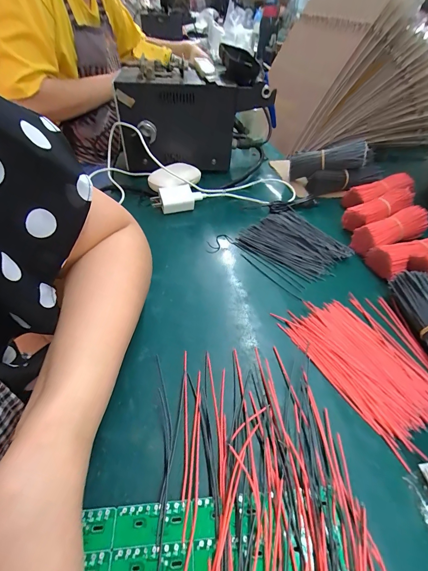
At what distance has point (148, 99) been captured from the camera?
0.415m

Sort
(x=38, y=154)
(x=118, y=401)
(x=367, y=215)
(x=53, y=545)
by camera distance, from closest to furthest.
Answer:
(x=53, y=545), (x=38, y=154), (x=118, y=401), (x=367, y=215)

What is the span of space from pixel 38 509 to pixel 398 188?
21.44 inches

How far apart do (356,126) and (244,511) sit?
72.3cm

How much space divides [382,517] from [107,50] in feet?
3.220

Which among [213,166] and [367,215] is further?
[213,166]

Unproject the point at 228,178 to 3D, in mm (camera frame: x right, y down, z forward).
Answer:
(26, -197, 522)

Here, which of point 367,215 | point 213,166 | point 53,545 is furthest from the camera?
point 213,166

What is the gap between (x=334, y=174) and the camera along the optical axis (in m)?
0.466

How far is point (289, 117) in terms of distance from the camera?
913 mm

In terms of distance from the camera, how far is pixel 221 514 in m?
0.183

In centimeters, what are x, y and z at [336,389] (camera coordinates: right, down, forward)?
(10.8, 9.1, 25.1)

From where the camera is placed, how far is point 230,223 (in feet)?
1.393

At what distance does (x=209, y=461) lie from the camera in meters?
0.206

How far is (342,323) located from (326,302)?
32mm

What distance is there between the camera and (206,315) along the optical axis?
0.985ft

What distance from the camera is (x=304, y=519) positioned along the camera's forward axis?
182 millimetres

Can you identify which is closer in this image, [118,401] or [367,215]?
[118,401]

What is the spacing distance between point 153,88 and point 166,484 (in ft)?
1.559

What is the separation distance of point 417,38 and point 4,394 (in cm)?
79.2

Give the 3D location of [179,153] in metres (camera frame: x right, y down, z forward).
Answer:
(-0.059, -0.229, 0.496)

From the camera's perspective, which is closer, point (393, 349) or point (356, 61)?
point (393, 349)

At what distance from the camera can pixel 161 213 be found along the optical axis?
0.433 metres
